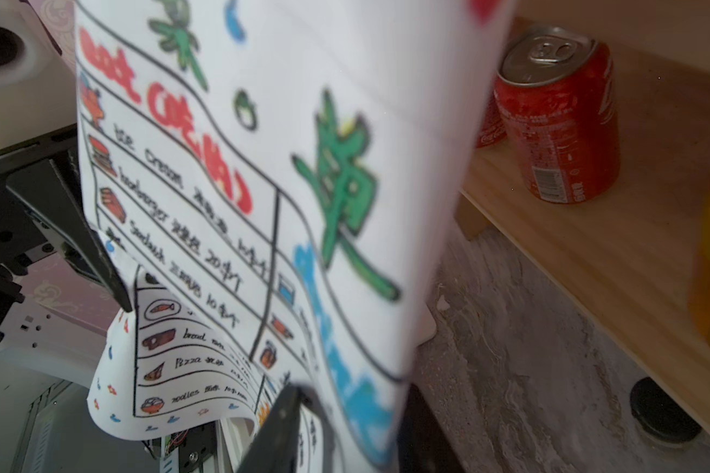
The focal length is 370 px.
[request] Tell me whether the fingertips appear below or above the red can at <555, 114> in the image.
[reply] below
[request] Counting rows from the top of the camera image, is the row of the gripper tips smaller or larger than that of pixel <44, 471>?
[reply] smaller
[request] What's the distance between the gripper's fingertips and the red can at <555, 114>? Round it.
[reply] about 8 inches
